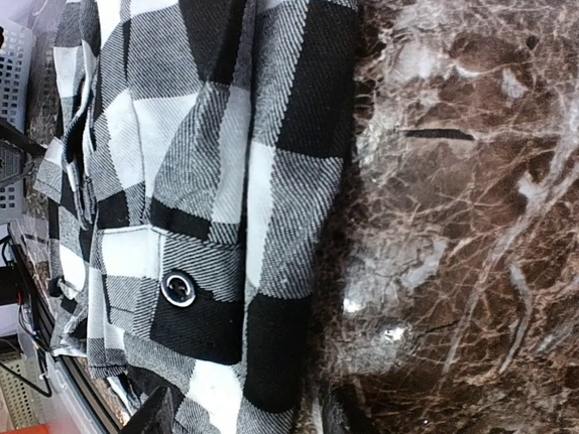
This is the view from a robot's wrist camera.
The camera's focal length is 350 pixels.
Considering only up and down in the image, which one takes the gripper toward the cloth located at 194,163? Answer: Up.
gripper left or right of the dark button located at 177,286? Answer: Right.
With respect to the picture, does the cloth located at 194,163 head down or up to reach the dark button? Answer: Down.
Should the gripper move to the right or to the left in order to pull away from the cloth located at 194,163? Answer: Right.
